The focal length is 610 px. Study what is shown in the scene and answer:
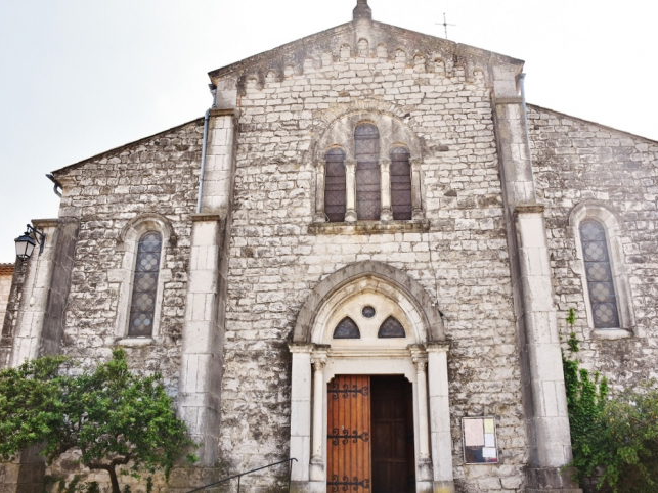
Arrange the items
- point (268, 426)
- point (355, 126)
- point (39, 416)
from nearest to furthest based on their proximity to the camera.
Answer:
point (39, 416) → point (268, 426) → point (355, 126)

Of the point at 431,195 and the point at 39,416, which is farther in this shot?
the point at 431,195

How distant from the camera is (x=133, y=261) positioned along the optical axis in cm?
1186

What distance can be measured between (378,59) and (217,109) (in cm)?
339

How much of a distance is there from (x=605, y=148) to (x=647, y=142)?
82cm

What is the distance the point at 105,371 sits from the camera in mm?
9375

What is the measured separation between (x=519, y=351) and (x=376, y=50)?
21.5 ft

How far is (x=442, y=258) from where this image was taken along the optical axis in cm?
1088

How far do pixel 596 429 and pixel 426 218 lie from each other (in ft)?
14.6

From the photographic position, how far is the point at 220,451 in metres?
10.1

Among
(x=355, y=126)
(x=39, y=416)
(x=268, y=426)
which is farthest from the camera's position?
(x=355, y=126)

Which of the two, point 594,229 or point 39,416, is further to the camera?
point 594,229

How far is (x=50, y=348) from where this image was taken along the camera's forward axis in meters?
11.0

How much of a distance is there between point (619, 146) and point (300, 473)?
28.0 ft

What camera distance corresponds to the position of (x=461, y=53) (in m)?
12.2

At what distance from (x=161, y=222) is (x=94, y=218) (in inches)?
54.3

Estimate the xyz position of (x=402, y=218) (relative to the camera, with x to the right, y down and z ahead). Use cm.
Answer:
(138, -53, 1142)

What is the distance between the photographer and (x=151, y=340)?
1111 centimetres

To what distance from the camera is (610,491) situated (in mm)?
9541

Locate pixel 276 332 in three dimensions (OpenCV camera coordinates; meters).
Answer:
(-0.91, 1.50, 10.66)

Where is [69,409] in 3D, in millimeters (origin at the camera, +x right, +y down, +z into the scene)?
(-3821, 2400, 9070)

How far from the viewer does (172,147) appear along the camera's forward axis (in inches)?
491
